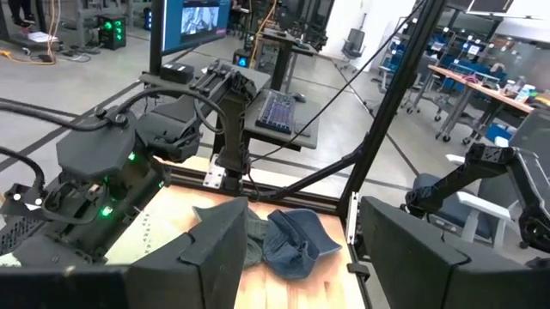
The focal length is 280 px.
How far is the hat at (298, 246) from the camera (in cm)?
70.4
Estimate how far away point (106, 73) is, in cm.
375.8
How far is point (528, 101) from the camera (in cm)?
380.3
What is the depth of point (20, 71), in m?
3.16
